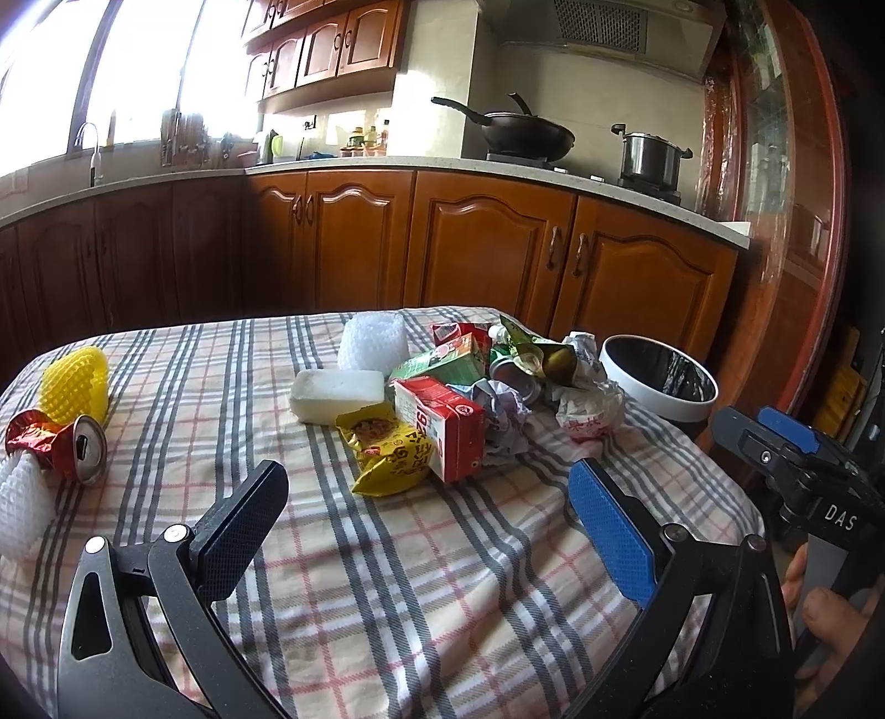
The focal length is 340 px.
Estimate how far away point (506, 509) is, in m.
0.22
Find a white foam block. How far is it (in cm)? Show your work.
Position in the image: (321, 395)
Edges: (290, 397), (384, 397)
Size in pixels = 384 - 290 = 94 px
Physical size ≈ 7.7 cm
Distance from the camera = focal length × physical size / size in pixels = 340 × 7.7 / 94 = 27.9 cm
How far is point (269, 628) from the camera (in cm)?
12.1
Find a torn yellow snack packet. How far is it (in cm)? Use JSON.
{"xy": [391, 450], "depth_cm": 21.0}
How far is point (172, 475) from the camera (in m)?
0.19
